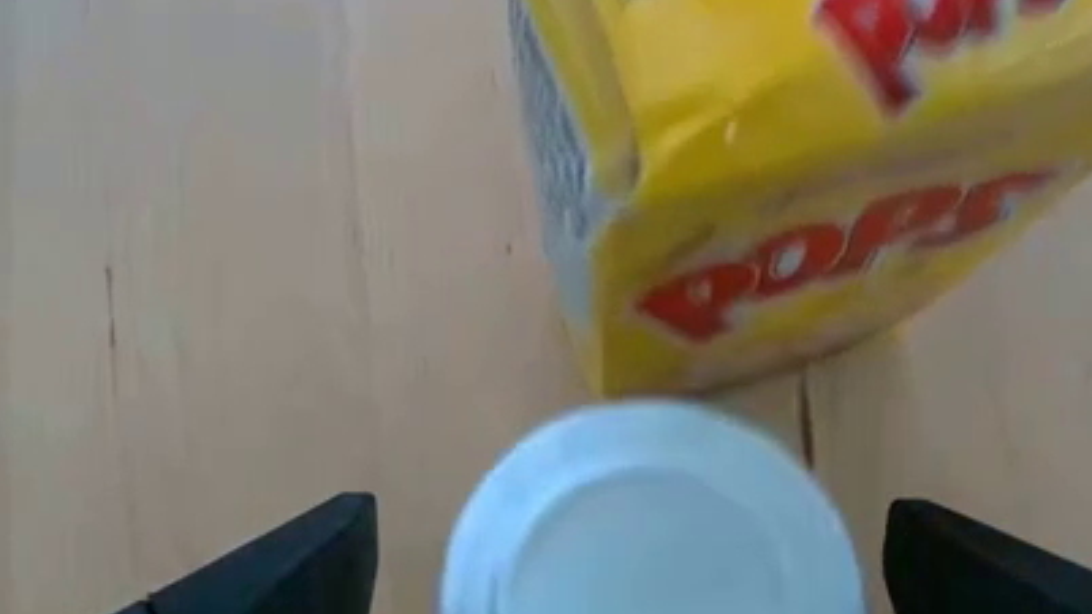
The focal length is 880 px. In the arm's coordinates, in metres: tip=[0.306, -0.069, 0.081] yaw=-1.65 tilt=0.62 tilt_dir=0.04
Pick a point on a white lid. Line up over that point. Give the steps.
White lid: at (656, 590)
Going straight down, the gripper lands at: (626, 534)
Error right in the picture ≈ 0.004 m
Error up in the picture ≈ -0.007 m
Picture right, in the arm's axes = (cos(yaw), sin(yaw)) = (cos(-1.65), sin(-1.65)) = (-0.079, -0.997)
Picture up, in the arm's axes = (-sin(yaw), cos(yaw)) = (0.997, -0.079)
Move = error right · picture right + error up · picture up = 0.004 · (-0.079, -0.997) + (-0.007) · (0.997, -0.079) = (-0.007, -0.003) m
Goal = tip + move = (0.306, -0.069) + (-0.007, -0.003) = (0.299, -0.072) m
Length of the move = √((-0.007)² + (-0.003)²) = 0.008 m
Lined up to begin with (within 0.02 m)? 0.008 < 0.02, so yes
